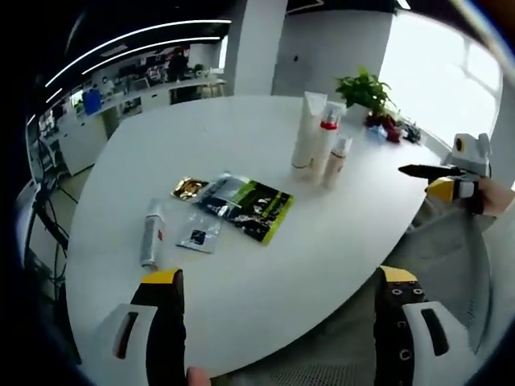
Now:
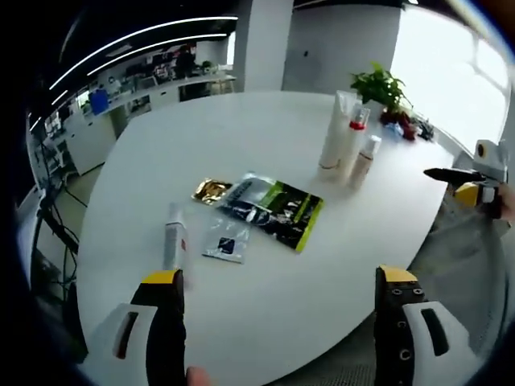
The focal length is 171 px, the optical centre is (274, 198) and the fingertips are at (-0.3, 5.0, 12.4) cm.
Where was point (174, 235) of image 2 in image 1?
[152, 226]
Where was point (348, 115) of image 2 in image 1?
[317, 115]
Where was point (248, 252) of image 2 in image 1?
[218, 244]
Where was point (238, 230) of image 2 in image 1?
[210, 224]
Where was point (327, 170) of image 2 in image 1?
[300, 170]
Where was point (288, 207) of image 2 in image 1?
[258, 204]
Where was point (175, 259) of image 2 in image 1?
[152, 247]
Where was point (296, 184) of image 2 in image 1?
[269, 183]
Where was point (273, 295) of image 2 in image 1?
[239, 284]
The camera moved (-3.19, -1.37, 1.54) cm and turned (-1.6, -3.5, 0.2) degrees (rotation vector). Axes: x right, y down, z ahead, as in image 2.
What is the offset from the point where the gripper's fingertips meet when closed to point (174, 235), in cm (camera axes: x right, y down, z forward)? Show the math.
Match in image 1: (152, 226)
Lens distortion: too large to triangulate
Depth ≈ 19.5 cm
Right of the camera ≈ -13.3 cm
Down from the camera ≈ 5.0 cm
Offset = (right, down, depth) − fingertips = (-13.3, 5.0, 19.5) − (-0.3, 5.0, 12.4) = (-13.0, 0.0, 7.1) cm
Between the fingers? no
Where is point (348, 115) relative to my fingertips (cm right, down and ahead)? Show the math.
Match in image 1: (317, 115)
Lens distortion: too large to triangulate
Depth ≈ 25.2 cm
Right of the camera ≈ 12.8 cm
Down from the camera ≈ -14.4 cm
Offset = (right, down, depth) − fingertips = (12.8, -14.4, 25.2) − (-0.3, 5.0, 12.4) = (13.1, -19.4, 12.8) cm
Between the fingers? no
